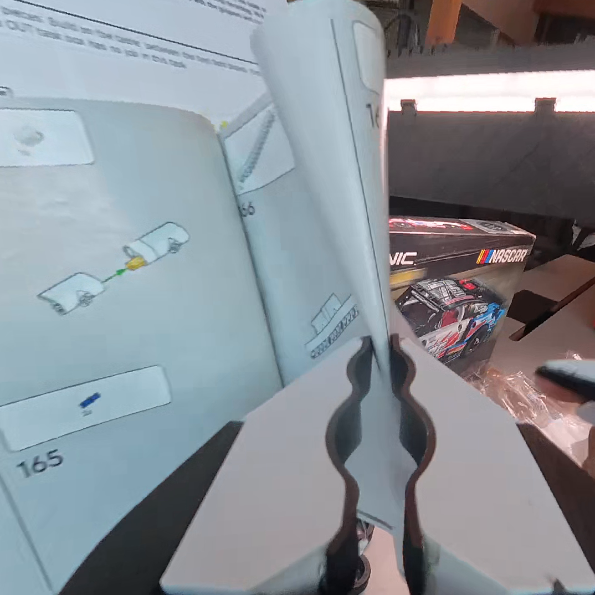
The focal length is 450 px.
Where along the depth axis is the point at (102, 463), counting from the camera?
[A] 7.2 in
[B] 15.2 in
A
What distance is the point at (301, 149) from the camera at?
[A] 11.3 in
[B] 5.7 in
B
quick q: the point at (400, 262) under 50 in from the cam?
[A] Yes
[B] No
A
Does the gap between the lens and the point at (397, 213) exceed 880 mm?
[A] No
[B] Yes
A
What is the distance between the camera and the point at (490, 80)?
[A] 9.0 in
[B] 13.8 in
B
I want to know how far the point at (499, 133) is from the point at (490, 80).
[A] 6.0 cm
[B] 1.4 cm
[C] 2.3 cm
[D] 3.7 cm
D
